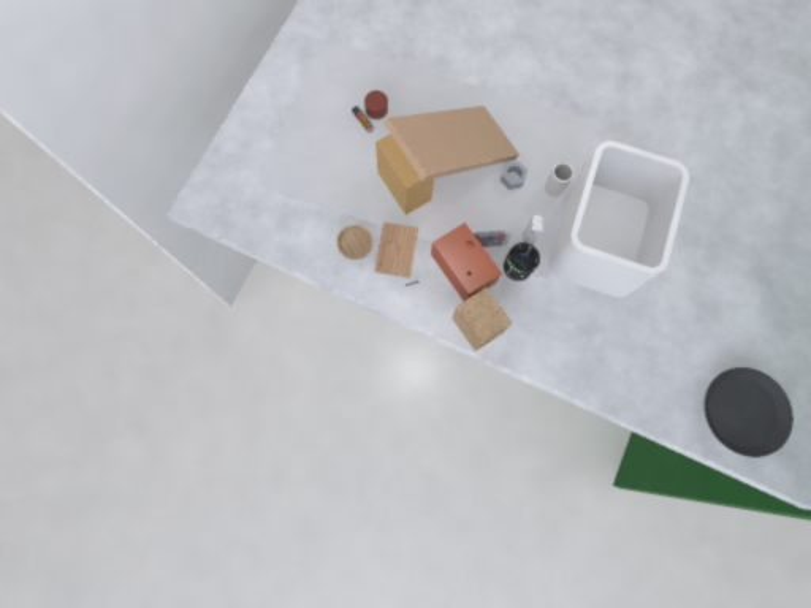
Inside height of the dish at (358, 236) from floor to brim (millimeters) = 11
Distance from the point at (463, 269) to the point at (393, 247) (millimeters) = 127
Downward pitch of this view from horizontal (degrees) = 75
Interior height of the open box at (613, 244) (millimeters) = 115
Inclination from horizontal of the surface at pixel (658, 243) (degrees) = 90
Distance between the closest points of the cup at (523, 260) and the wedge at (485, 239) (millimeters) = 16
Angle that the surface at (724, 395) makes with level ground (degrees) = 1
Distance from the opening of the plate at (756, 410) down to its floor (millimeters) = 12
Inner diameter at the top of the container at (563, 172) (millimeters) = 29
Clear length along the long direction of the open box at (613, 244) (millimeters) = 164
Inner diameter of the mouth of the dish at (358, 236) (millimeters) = 52
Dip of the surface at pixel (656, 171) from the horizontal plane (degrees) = 90
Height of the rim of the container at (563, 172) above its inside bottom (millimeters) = 52
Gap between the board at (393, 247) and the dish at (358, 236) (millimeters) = 10
